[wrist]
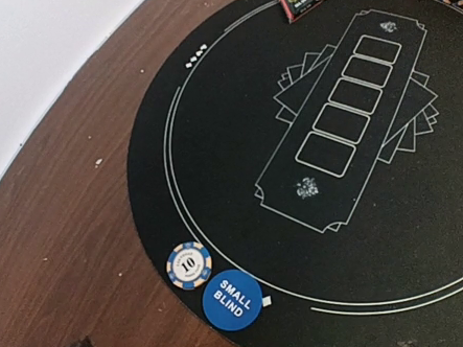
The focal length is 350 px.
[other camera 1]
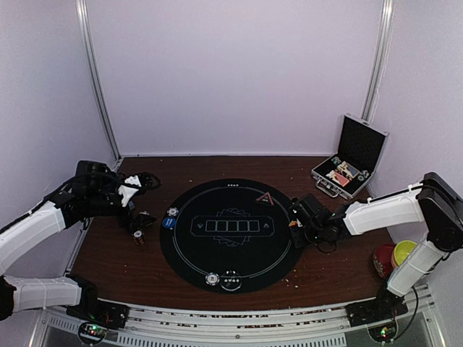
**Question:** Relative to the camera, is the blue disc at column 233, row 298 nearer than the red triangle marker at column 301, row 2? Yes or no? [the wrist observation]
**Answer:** yes

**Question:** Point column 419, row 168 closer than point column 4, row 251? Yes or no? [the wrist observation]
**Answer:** yes

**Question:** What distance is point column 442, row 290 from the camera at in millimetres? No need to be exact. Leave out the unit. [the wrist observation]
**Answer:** 215

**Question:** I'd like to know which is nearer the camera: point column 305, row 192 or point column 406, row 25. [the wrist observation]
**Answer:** point column 305, row 192

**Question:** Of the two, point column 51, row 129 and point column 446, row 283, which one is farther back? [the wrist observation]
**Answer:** point column 51, row 129

